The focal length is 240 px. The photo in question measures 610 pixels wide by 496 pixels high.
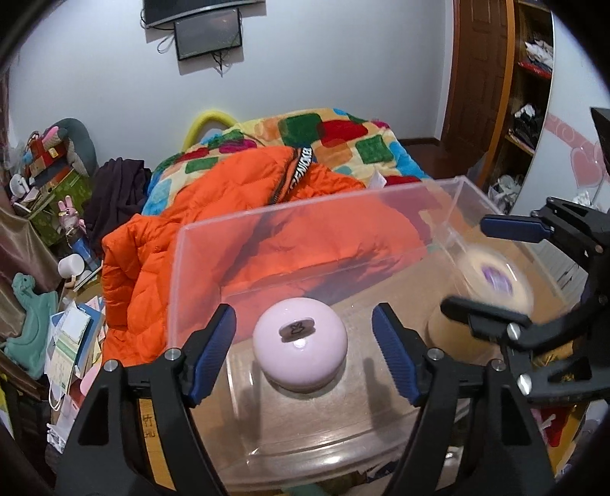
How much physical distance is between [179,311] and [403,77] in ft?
7.29

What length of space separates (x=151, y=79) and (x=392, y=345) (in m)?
1.69

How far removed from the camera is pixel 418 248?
0.758ft

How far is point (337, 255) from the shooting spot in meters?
0.22

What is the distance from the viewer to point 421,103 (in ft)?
5.72

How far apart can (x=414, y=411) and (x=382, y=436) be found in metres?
0.03

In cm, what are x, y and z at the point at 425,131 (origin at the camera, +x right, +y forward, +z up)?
(125.4, 200.9, 119.8)

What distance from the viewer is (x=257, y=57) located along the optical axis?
44.05 inches

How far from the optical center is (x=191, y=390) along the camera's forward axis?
0.06 metres

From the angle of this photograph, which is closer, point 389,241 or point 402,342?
point 402,342

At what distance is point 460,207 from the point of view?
0.20 meters

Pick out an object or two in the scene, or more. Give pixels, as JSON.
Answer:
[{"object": "clear box", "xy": [305, 214]}, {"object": "worktop", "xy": [397, 305]}]

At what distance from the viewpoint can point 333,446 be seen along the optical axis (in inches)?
4.46

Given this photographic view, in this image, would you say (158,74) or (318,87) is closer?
(158,74)

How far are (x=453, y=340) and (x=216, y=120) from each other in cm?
164.7

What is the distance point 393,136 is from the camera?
63.5 cm

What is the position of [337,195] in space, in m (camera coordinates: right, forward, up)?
(0.024, 0.167, 0.037)

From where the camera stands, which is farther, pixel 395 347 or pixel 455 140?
pixel 455 140
